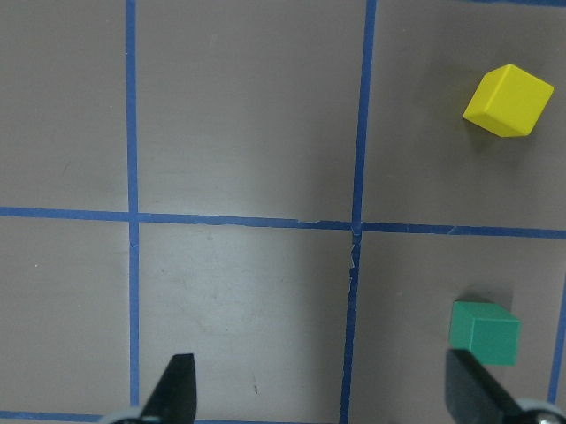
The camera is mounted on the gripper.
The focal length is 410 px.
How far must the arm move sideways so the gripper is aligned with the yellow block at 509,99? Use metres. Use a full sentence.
The left/right gap between the gripper fingers and the yellow block at 509,99 measures 0.194 m to the right.
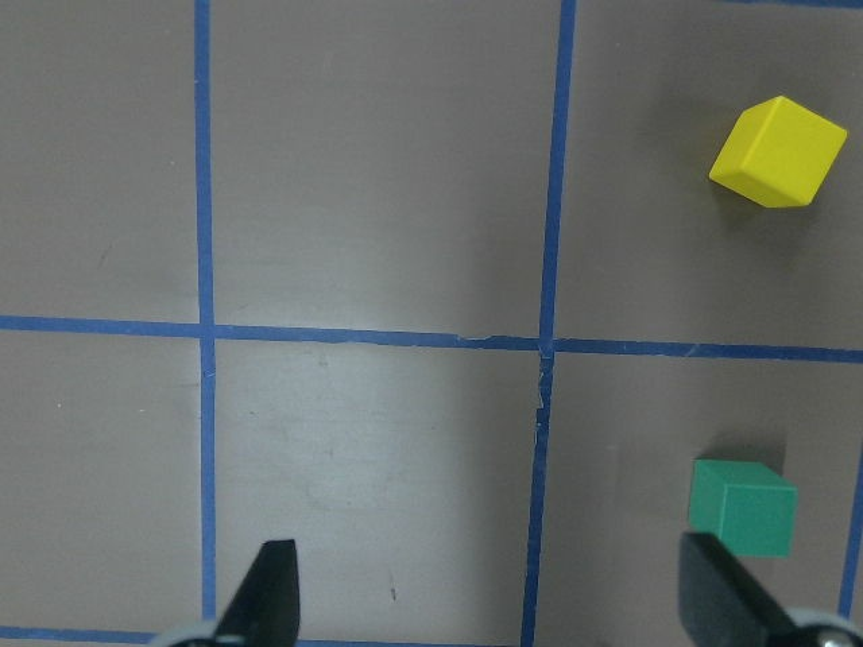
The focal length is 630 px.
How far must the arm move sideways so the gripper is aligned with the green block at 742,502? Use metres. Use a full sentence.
The left/right gap between the gripper fingers and the green block at 742,502 measures 0.188 m to the right.
